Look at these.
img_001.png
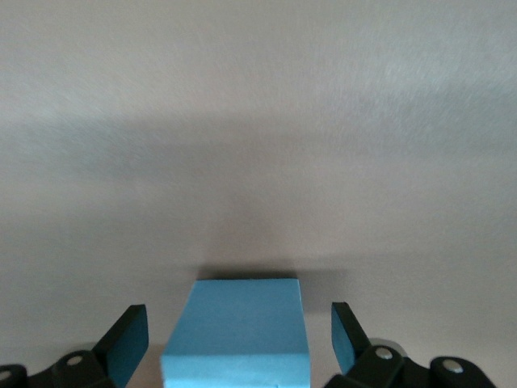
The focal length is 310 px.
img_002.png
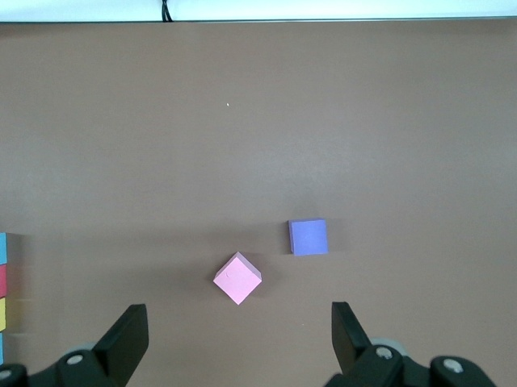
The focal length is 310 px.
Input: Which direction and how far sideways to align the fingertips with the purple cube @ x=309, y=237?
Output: 99mm to the right
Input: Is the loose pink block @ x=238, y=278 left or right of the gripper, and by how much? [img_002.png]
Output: 24mm to the left
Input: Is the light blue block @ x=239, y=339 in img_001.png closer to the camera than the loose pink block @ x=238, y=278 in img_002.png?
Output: yes
